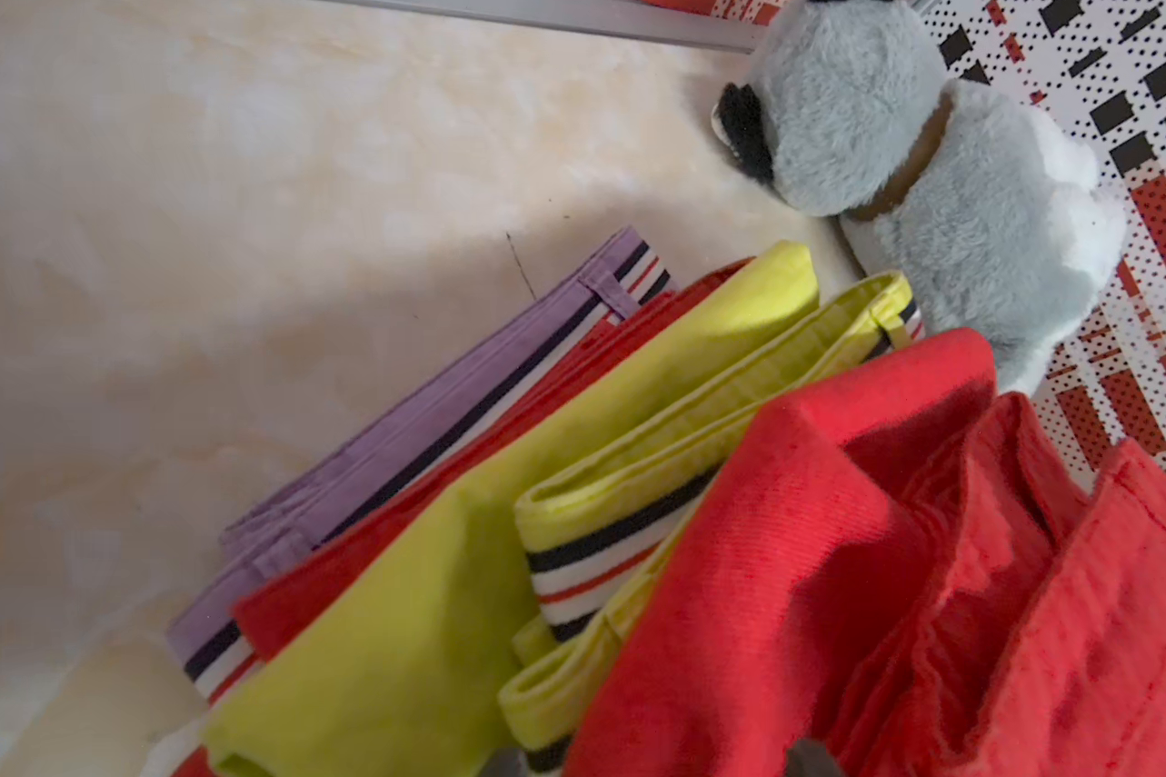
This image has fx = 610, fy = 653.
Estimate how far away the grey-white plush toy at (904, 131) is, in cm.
32.5
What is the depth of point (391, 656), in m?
0.114
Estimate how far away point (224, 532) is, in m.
0.160
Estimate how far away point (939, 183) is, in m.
0.333
